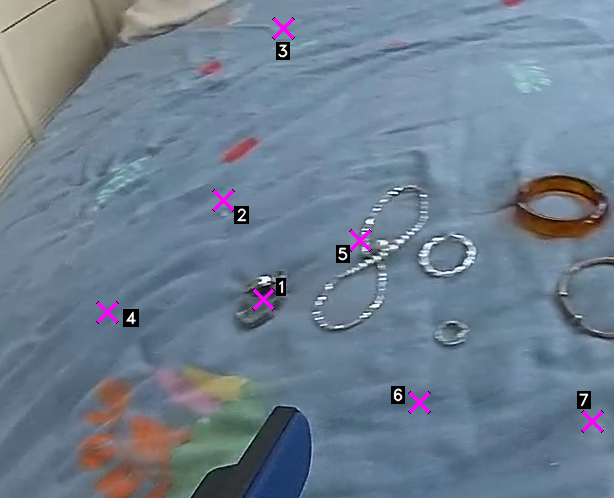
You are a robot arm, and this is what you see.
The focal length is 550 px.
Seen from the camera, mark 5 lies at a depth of 45 centimetres.
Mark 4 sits 49 centimetres from the camera.
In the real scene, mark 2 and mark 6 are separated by 32 centimetres, point to point.
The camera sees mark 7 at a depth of 27 centimetres.
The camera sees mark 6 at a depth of 32 centimetres.
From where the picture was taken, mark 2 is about 56 centimetres away.
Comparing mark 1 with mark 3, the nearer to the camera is mark 1.
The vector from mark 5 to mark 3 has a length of 70 centimetres.
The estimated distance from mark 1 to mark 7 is 26 centimetres.
